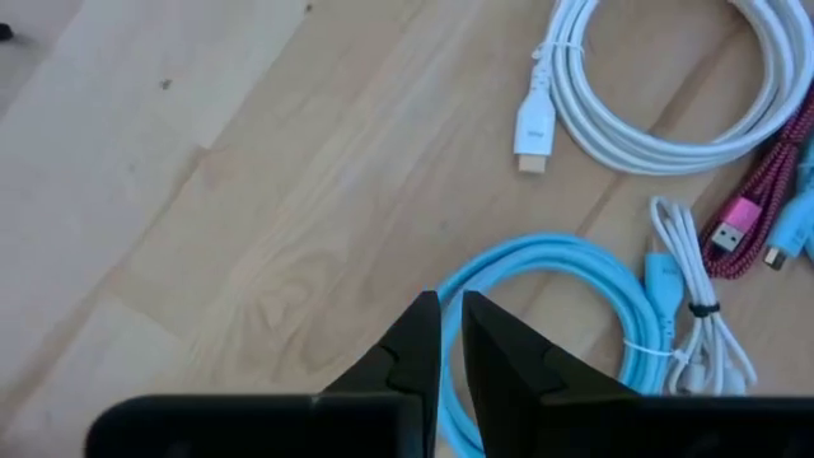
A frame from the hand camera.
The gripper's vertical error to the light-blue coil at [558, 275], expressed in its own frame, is 0.05m down.
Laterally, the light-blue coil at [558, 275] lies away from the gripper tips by 0.07m to the right.
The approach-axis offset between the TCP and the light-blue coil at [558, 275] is 0.11m.
